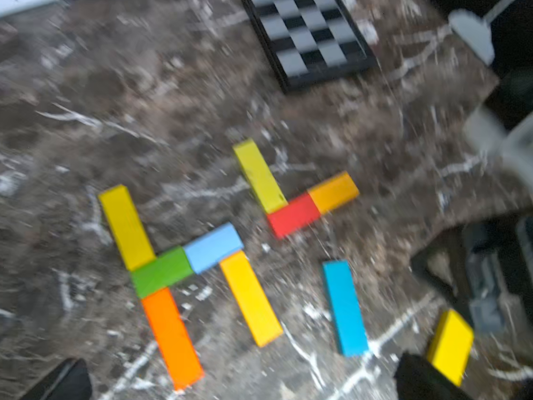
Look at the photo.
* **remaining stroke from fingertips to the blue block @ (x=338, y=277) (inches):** 8.5
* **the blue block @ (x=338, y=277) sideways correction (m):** right: 0.113
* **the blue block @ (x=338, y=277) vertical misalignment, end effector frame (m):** down: 0.156
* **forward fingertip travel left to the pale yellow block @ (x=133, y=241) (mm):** 225
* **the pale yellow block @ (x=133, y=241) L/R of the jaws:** left
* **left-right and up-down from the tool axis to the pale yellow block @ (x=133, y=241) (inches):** left: 4.5, down: 4.6
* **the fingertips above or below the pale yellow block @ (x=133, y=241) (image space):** below
